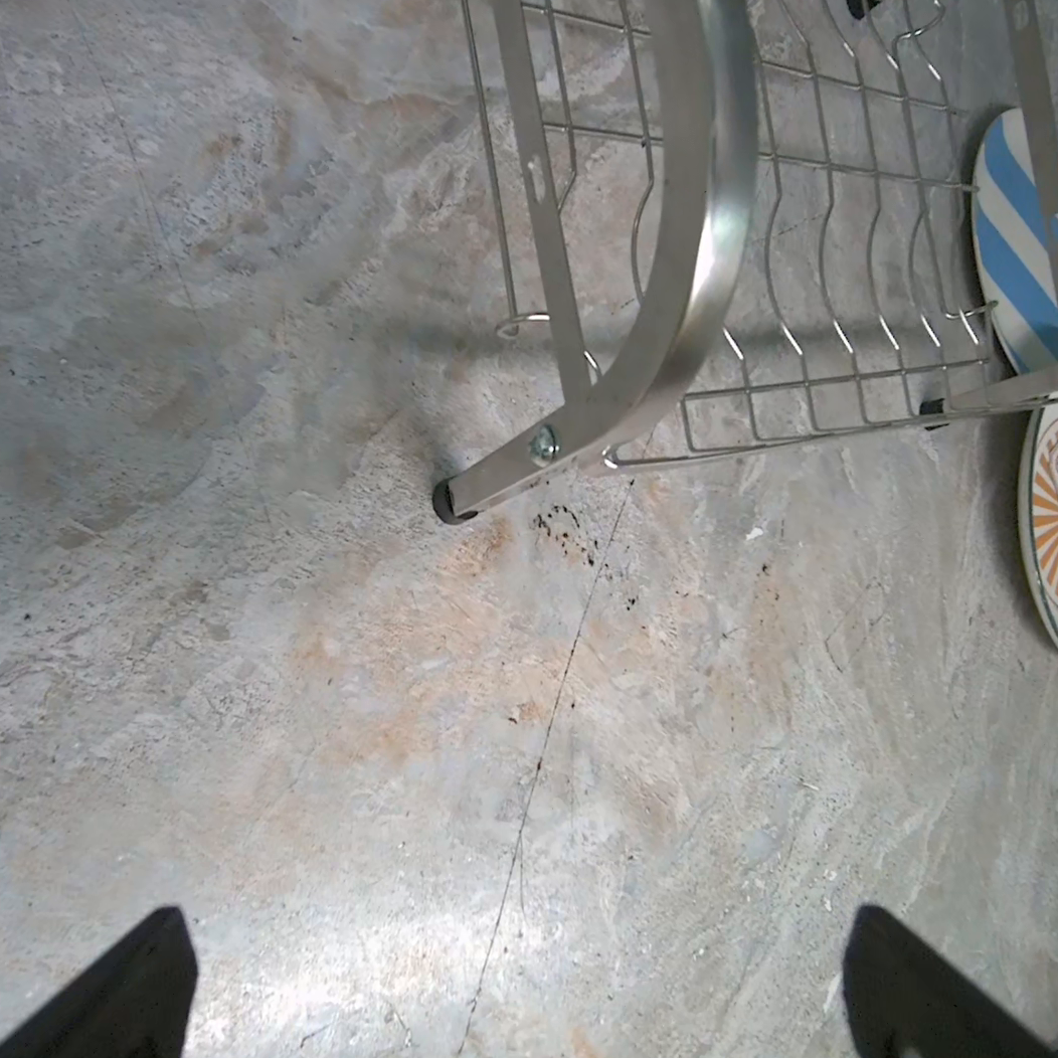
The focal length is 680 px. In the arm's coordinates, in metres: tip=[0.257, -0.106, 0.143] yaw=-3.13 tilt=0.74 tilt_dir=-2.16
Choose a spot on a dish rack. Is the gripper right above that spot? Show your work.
Dish rack: pixel (716, 68)
Going straight down, the gripper lands at: (313, 772)
Gap right in the image ≈ 0.031 m
Gap up in the image ≈ 0.126 m
Image right, in the arm's axes = (cos(yaw), sin(yaw)) = (cos(-3.13), sin(-3.13)) = (-1.000, -0.012)
Image up, in the arm's axes = (-sin(yaw), cos(yaw)) = (0.012, -1.000)
Move = gap right · image right + gap up · image up = 0.031 · (-1.000, -0.012) + 0.126 · (0.012, -1.000) = (-0.029, -0.126) m
New position = tip + move = (0.257, -0.106) + (-0.029, -0.126) = (0.228, -0.232) m
Length of the move = √((-0.029)² + (-0.126)²) = 0.129 m
Lined up (within 0.02 m)? 0.129 ≥ 0.02, so no
